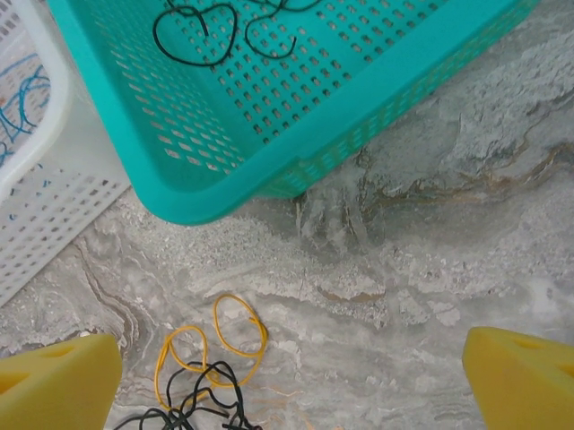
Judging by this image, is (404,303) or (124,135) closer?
(124,135)

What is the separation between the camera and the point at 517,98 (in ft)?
0.663

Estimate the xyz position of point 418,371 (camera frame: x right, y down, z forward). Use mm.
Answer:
(69, 83, 184)

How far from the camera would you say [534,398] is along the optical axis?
0.069m

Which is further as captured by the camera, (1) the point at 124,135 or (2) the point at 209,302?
(2) the point at 209,302

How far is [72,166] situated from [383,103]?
19.4cm

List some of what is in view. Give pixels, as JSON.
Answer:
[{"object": "black cable", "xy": [193, 399]}, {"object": "yellow cable", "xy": [226, 342]}]

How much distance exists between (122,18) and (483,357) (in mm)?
296

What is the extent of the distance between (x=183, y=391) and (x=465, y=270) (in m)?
0.190

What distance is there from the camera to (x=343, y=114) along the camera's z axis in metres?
0.120

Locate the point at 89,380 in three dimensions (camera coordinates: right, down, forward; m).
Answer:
(-0.046, 0.039, 0.081)

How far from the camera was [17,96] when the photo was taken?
37.1 cm

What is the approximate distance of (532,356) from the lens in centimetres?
7.2

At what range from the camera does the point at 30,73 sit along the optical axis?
0.373 m

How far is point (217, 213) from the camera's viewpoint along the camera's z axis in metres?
0.128

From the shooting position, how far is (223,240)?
24.6cm

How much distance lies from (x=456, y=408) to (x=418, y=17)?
23.9 cm

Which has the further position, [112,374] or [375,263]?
[375,263]
